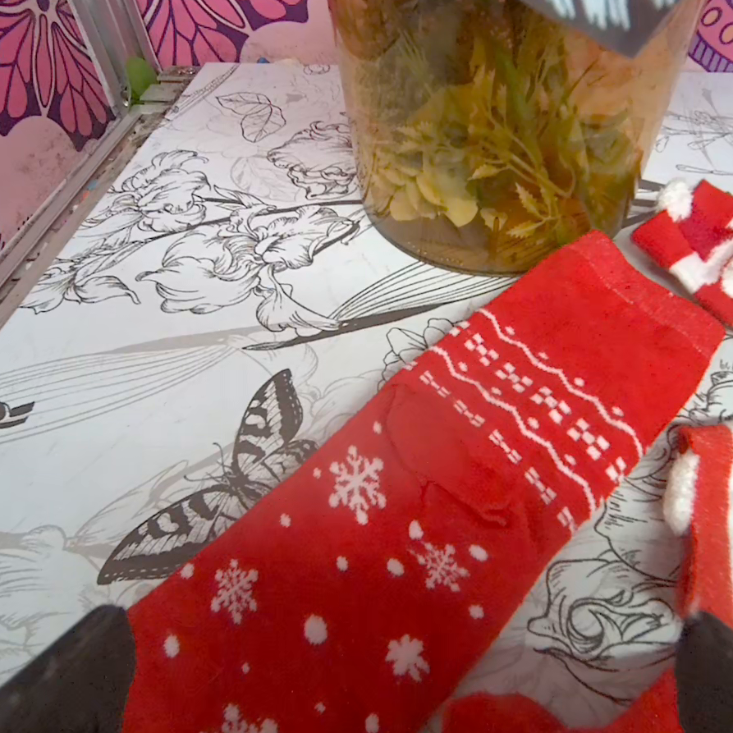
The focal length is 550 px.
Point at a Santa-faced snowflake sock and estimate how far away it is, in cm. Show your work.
Position in the image: (308, 639)
Edges: (290, 478), (491, 641)
Size in pixels = sqrt((491 - 290)^2 + (641 - 478)^2) = 259 px
True size: about 7.8 cm
Depth = focal length * true size / size in pixels = 550 * 7.8 / 259 = 16.6 cm
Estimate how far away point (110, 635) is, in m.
0.090
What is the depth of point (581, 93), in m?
0.202
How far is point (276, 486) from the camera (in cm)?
18.6
